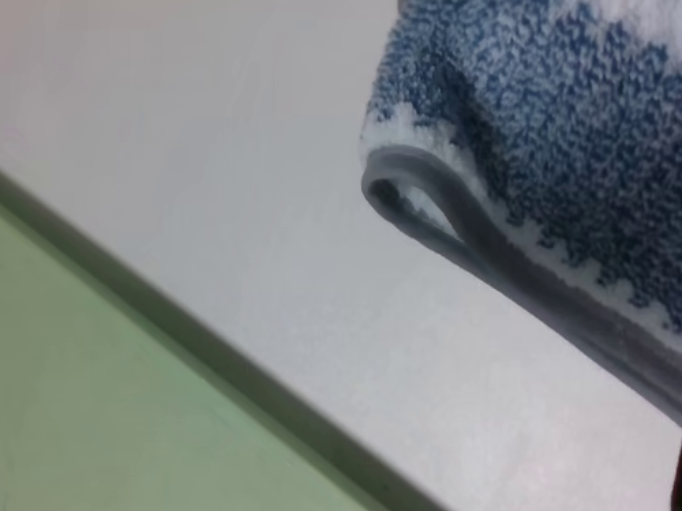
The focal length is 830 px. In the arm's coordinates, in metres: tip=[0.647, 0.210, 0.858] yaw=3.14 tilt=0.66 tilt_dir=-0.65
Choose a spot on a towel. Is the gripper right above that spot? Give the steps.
Towel: pixel (565, 318)
Where the gripper would land: (523, 384)
Gap right in the picture ≈ 0.019 m
Gap up in the picture ≈ 0.019 m
Picture right, in the arm's axes = (cos(yaw), sin(yaw)) = (cos(3.14), sin(3.14)) = (-1.000, 0.002)
Picture up, in the arm's axes = (-sin(yaw), cos(yaw)) = (-0.002, -1.000)
Move = gap right × picture right + gap up × picture up = 0.019 × (-1.000, 0.002) + 0.019 × (-0.002, -1.000) = (-0.019, -0.019) m
New position = tip + move = (0.647, 0.210) + (-0.019, -0.019) = (0.628, 0.191) m
Distance to move = √((-0.019)² + (-0.019)²) = 0.027 m
Lined up (within 0.02 m)? 0.027 ≥ 0.02, so no
